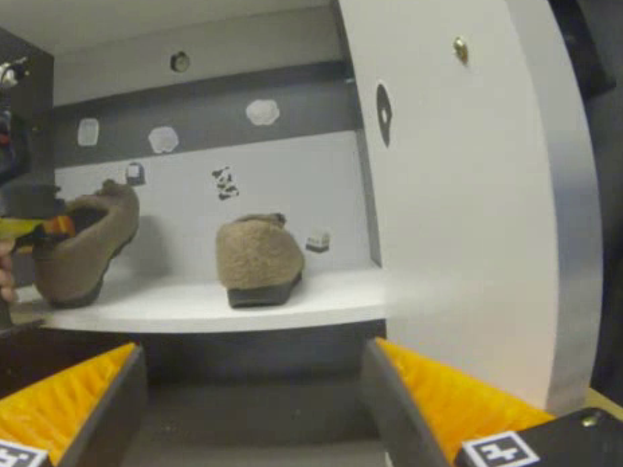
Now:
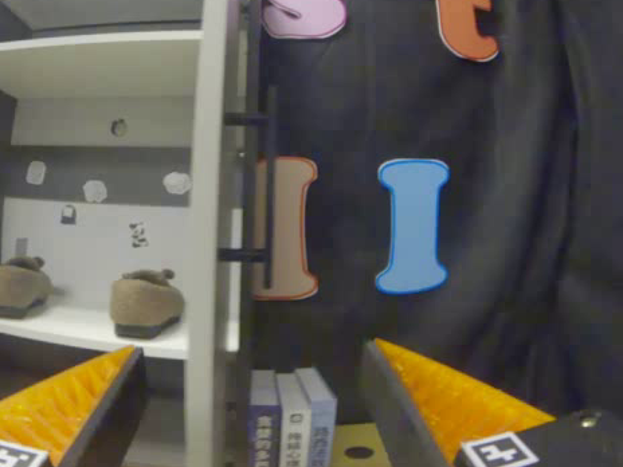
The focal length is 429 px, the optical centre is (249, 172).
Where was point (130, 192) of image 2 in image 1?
[207, 134]
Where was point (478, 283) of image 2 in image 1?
[617, 188]
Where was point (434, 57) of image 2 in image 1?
out of view
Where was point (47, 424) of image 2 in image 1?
on the gripper
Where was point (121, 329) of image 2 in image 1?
[238, 296]
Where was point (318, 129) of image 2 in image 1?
hidden
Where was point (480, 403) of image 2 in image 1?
on the gripper
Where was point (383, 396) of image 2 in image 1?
on the gripper
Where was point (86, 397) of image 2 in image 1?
on the gripper
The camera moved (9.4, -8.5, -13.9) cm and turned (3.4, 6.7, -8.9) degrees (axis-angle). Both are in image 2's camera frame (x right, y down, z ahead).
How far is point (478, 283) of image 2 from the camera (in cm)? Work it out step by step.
Match in image 1: (617, 188)
Lens distortion: too large to triangulate
Estimated depth: about 81.9 cm
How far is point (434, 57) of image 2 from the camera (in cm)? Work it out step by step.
Match in image 1: out of view, so can't triangulate
Estimated depth: about 87.8 cm
